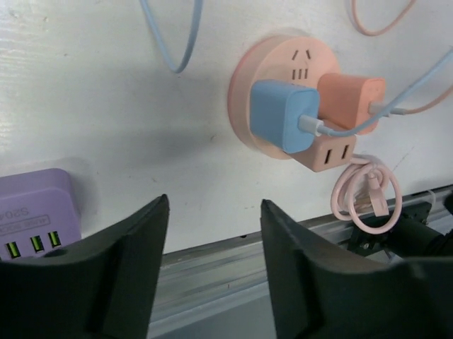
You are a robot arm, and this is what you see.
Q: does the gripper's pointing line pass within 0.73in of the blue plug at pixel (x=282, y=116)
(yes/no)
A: no
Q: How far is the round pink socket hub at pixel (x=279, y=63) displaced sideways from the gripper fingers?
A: right by 1.8in
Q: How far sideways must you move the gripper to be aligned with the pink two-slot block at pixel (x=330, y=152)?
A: right by 3.2in
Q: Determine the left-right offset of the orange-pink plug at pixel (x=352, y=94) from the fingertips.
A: right by 3.9in
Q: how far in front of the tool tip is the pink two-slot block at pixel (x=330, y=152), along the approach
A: 2.3in
